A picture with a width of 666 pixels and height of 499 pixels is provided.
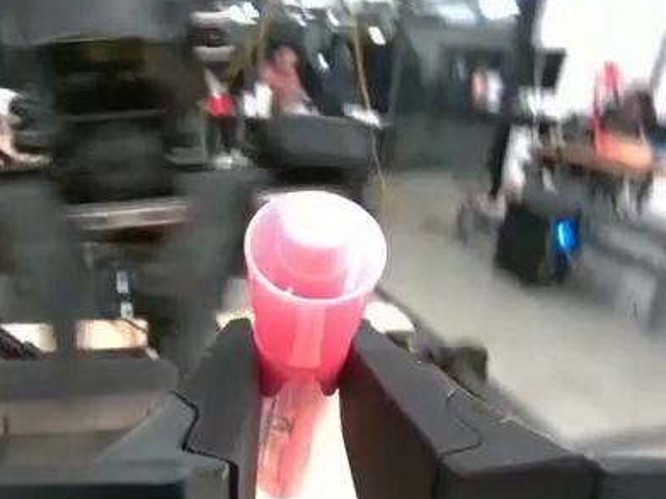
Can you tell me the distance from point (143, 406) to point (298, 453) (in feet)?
1.676

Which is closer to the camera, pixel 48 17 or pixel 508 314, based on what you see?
pixel 48 17

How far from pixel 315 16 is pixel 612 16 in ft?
7.144

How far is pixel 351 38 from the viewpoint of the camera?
15.658 feet

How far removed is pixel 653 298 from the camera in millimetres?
3382

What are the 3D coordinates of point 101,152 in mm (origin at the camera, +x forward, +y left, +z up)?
(199, 87, 37)

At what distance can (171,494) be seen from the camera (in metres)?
0.033

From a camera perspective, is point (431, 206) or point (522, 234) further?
point (431, 206)

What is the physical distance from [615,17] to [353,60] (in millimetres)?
1920

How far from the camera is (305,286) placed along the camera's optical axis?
7.3 cm

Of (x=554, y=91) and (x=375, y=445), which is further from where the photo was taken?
(x=554, y=91)

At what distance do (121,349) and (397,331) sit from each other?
400 millimetres

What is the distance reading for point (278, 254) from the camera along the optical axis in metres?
0.073

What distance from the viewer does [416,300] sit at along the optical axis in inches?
128.69

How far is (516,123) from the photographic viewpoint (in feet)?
14.783

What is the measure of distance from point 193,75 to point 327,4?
16.036 ft

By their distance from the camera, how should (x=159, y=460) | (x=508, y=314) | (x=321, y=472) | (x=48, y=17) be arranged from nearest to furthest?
(x=159, y=460)
(x=48, y=17)
(x=321, y=472)
(x=508, y=314)

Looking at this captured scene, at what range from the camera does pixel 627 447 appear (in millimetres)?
2179

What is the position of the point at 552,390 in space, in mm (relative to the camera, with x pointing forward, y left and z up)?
(2518, -929, -607)

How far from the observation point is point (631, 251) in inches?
143.08

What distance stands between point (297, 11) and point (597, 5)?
2233 mm

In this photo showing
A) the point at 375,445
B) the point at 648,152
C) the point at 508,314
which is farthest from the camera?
the point at 648,152

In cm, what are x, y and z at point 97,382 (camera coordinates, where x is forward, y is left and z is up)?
(54.5, 24.3, -13.8)
